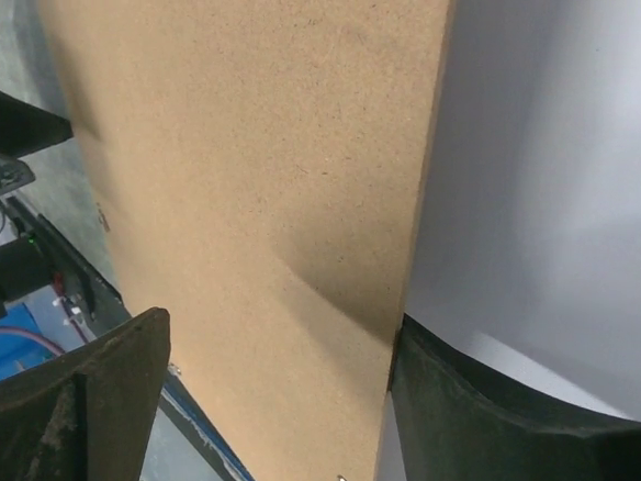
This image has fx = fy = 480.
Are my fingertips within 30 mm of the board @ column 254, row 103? No
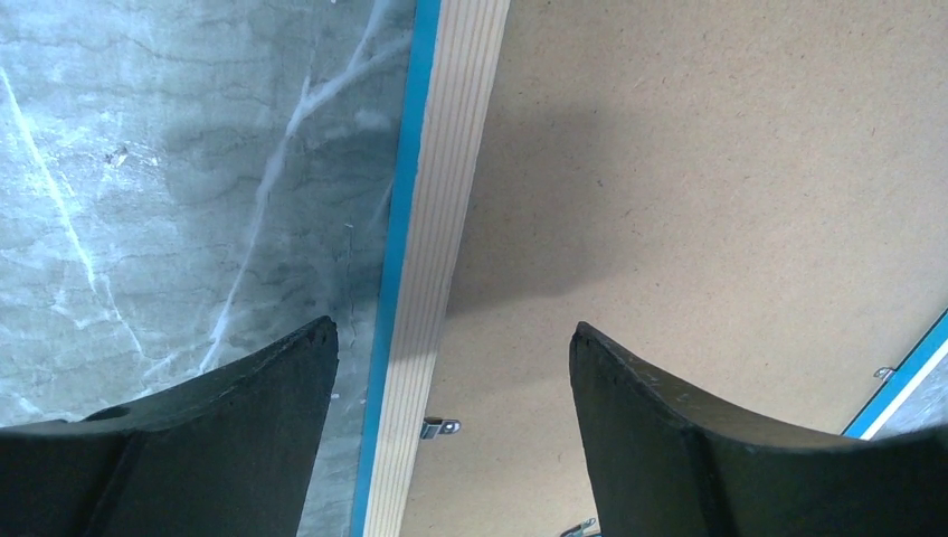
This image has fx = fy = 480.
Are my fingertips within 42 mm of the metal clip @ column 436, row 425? No
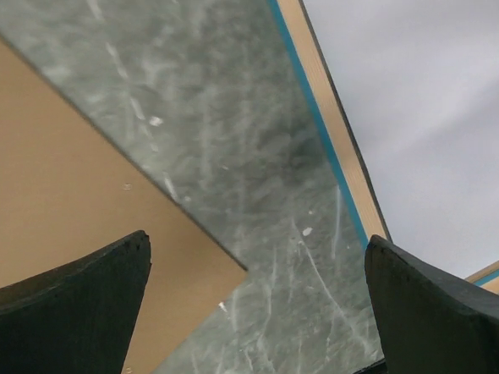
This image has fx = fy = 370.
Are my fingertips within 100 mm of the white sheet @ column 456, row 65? No
